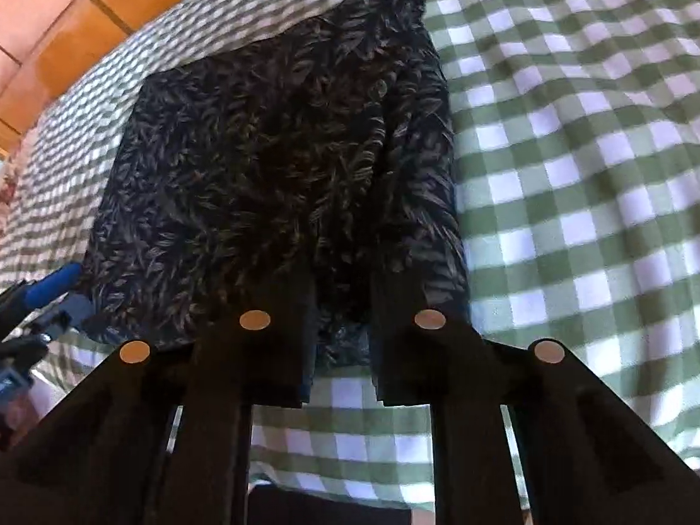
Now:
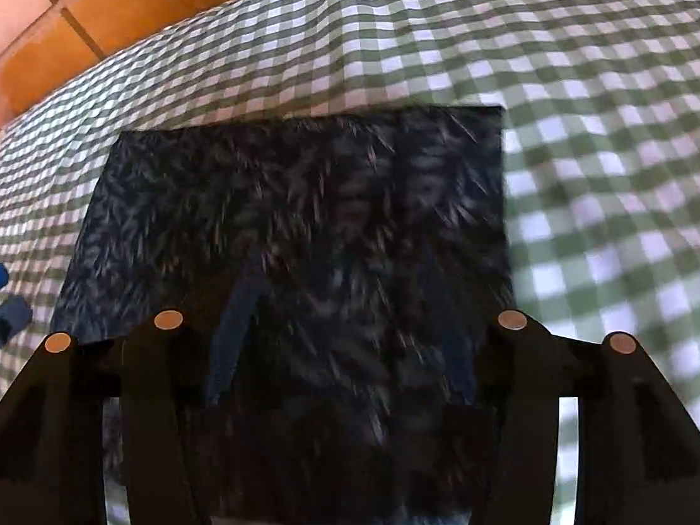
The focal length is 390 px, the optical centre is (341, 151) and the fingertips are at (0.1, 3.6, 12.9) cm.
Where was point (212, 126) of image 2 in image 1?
[220, 54]
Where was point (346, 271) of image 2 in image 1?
[293, 113]
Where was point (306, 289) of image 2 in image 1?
[268, 134]
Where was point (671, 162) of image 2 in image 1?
[619, 38]
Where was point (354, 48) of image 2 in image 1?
out of view
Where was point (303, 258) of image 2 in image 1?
[268, 115]
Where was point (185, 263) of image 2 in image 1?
[192, 153]
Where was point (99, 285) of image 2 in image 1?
[129, 190]
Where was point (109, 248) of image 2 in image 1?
[137, 161]
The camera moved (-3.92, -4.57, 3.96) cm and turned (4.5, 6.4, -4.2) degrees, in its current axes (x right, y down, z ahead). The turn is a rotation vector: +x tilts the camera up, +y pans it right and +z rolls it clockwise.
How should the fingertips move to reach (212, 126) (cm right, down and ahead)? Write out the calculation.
Match in image 1: (220, 54)
Lens distortion: too large to triangulate
Depth: about 23.2 cm
Right of the camera: about -8.0 cm
Down from the camera: about -1.5 cm
Offset = (right, down, depth) - fingertips = (-8.0, -1.5, 23.2) - (0.1, 3.6, 12.9) = (-8.1, -5.1, 10.3) cm
Between the fingers? no
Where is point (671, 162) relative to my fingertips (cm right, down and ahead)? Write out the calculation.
Match in image 1: (619, 38)
Lens distortion: too large to triangulate
Depth: about 15.7 cm
Right of the camera: about 18.2 cm
Down from the camera: about 0.6 cm
Offset = (right, down, depth) - fingertips = (18.2, 0.6, 15.7) - (0.1, 3.6, 12.9) = (18.1, -3.0, 2.8) cm
Between the fingers? no
